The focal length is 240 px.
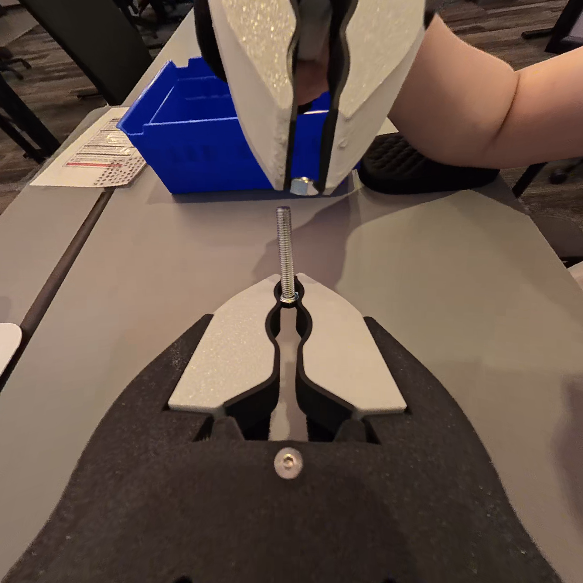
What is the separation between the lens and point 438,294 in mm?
254

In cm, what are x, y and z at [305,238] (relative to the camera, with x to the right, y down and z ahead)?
(1.7, -6.7, 31.0)

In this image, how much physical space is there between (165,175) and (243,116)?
336mm

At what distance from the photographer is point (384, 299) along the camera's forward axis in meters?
0.257

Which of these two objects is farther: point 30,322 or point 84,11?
point 84,11

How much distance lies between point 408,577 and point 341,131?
0.326 ft

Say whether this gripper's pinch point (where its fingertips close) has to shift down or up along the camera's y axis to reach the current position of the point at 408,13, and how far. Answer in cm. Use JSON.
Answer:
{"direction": "up", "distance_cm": 7.6}

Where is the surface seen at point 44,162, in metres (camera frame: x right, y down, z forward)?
(-1.479, -0.773, 1.463)

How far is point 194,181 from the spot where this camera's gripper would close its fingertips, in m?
0.296

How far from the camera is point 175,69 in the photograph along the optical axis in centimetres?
40.1

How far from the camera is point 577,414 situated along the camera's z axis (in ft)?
0.625

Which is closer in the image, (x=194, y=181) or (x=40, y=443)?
(x=40, y=443)

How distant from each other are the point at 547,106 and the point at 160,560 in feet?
1.323

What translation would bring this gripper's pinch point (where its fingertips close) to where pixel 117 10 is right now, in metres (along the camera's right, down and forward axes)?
(-0.671, -1.079, 0.803)

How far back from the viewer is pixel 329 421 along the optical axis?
7.0 centimetres

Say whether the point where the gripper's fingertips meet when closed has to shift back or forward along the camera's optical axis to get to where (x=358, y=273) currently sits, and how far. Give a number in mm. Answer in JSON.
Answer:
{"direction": "forward", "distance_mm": 132}

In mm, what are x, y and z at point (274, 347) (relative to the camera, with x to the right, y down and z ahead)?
(-6, 19, 81)

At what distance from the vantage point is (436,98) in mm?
244

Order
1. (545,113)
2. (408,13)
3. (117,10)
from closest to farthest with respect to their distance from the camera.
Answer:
(408,13)
(545,113)
(117,10)

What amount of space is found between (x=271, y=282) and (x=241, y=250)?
205mm

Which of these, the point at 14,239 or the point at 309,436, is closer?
the point at 309,436

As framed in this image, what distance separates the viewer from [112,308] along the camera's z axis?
0.921 ft

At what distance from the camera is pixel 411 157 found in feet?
1.125

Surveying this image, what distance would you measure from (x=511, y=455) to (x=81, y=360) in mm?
388

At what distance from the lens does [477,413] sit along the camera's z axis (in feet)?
0.647

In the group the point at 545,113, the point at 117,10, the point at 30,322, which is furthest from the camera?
the point at 117,10

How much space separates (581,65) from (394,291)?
0.839ft
